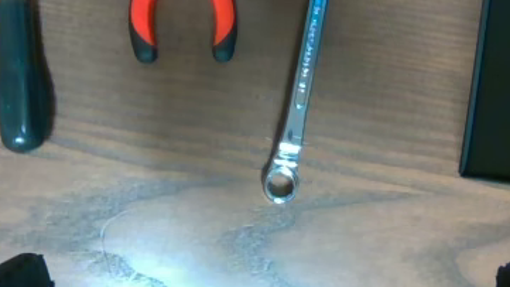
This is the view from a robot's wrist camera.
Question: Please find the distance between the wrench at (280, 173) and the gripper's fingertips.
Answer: roughly 15.0 centimeters

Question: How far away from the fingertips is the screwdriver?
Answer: 18.0 centimeters in a straight line.

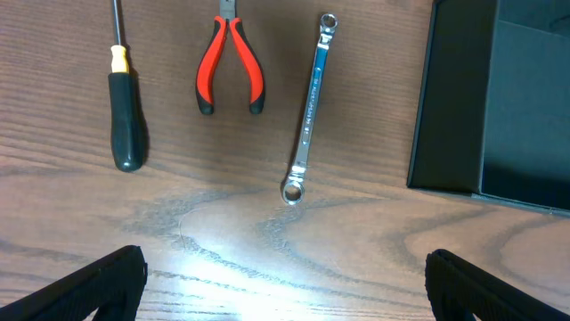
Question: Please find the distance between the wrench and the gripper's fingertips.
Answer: roughly 15.0 centimeters

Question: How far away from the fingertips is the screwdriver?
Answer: 18.1 centimeters in a straight line.

